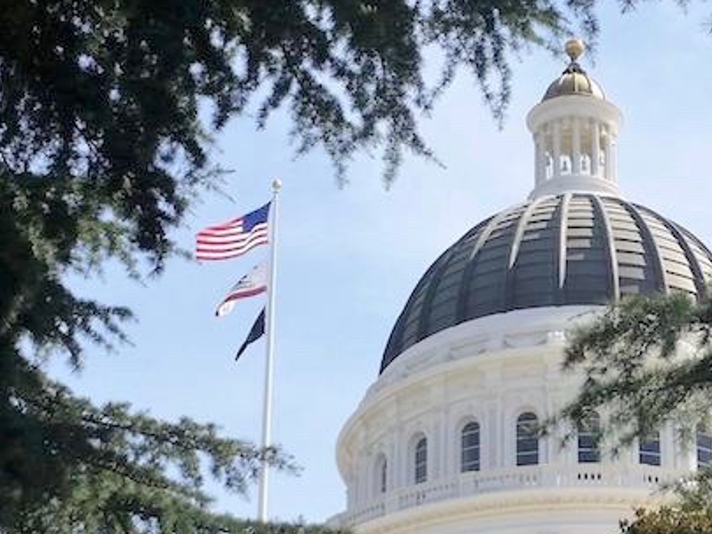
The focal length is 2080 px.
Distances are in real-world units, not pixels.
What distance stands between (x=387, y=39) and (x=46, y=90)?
180cm

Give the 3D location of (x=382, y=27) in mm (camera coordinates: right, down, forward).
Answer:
(134, -1208, 10533)

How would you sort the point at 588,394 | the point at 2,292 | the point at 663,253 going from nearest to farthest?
the point at 2,292 < the point at 588,394 < the point at 663,253

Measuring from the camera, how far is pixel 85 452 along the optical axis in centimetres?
1048

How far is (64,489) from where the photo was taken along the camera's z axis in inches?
398

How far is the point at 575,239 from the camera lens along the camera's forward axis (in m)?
62.8

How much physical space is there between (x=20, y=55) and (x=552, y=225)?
53202 mm

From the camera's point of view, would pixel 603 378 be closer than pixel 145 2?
No

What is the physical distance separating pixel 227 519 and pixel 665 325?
380cm

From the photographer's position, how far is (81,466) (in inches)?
410

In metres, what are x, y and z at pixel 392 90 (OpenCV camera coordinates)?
(0.20, -0.95, 11.18)

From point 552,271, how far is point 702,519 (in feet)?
111

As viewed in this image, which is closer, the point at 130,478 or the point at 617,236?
the point at 130,478

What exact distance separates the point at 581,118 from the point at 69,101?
61.0m

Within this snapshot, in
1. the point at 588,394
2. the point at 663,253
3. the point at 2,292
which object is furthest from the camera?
the point at 663,253

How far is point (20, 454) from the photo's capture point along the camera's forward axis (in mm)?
9925

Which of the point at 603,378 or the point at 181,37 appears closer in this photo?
the point at 181,37

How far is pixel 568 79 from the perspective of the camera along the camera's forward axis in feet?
233

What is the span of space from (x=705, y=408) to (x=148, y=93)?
4.65 m

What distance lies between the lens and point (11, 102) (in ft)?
35.6

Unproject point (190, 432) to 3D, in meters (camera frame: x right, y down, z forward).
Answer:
(-0.87, 0.88, 10.97)

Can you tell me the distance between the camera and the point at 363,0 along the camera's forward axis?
1060 cm

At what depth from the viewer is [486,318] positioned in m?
60.6
